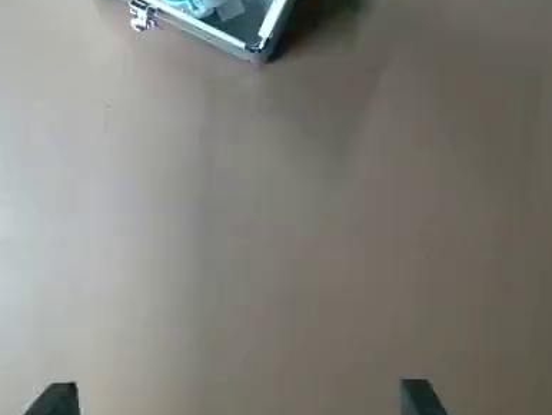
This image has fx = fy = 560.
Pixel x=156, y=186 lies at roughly 0.659 meters from the camera.
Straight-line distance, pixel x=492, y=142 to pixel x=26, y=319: 0.603 meters.
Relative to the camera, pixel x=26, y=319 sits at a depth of 0.684 meters.
